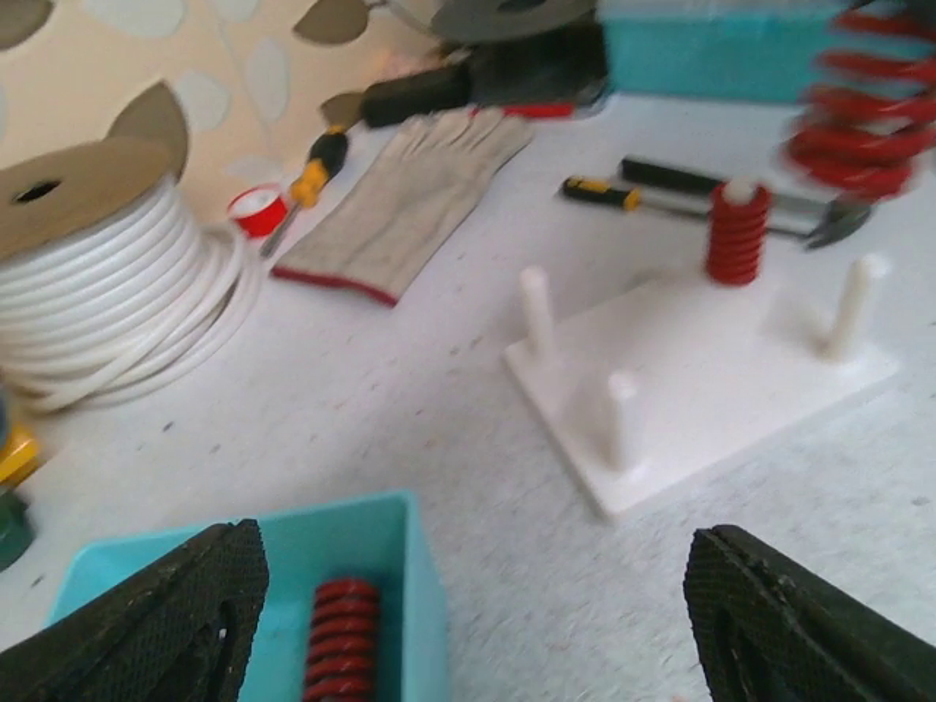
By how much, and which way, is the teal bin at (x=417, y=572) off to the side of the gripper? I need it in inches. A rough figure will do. Left by 1 inch
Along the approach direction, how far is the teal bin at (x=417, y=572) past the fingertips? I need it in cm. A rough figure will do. 8 centimetres
